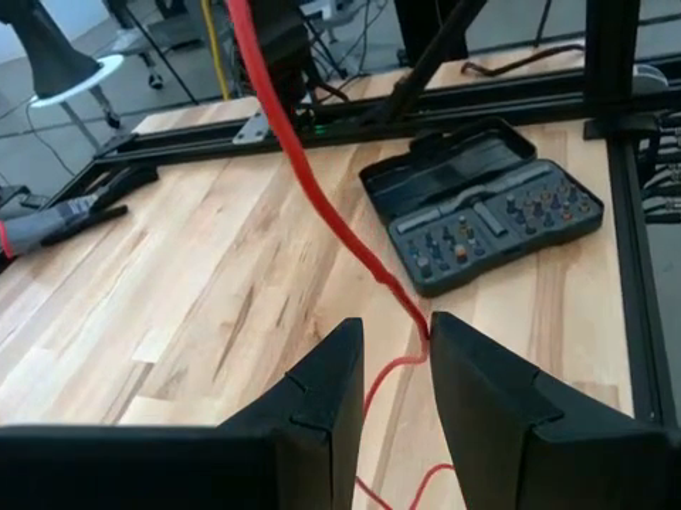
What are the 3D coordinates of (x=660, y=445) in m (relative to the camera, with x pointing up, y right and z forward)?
(-0.016, 0.027, 0.038)

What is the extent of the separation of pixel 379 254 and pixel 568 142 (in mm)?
217

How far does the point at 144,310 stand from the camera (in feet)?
1.537

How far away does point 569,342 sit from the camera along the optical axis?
0.297 meters

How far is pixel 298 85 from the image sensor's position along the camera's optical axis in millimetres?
574

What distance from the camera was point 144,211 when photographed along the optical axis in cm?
62.3

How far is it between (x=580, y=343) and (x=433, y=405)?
0.105m

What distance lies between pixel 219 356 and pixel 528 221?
0.278 meters

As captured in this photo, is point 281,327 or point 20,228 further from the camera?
point 20,228

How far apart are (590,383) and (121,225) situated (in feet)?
1.873

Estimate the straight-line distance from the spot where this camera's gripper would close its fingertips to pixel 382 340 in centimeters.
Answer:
24.3

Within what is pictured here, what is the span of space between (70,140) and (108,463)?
12.966 ft

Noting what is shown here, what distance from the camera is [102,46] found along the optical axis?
342.7 cm

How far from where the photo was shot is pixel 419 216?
406 millimetres

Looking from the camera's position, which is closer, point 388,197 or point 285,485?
point 285,485

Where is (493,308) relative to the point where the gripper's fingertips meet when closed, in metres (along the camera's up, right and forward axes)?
(-0.019, 0.100, 0.227)

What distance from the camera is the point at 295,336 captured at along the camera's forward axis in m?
0.379

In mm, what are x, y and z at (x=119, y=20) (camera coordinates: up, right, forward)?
(1733, -1626, 3413)

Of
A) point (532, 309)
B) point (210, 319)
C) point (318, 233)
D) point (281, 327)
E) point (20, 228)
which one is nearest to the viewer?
point (532, 309)

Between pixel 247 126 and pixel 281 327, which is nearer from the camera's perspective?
pixel 281 327

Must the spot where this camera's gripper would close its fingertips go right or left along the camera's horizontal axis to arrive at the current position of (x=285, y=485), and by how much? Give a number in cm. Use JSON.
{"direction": "left", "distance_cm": 1.8}

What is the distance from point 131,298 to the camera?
0.492 m

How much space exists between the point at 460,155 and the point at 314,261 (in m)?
0.189

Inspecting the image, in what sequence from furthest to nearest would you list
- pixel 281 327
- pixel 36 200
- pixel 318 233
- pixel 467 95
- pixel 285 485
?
pixel 36 200 → pixel 467 95 → pixel 318 233 → pixel 281 327 → pixel 285 485

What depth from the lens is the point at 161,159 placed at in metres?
0.701

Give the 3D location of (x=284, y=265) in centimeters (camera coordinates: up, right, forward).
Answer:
(-1.0, -5.4, 44.8)

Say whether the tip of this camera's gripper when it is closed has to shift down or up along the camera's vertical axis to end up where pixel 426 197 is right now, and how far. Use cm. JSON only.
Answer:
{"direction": "up", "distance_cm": 7.5}
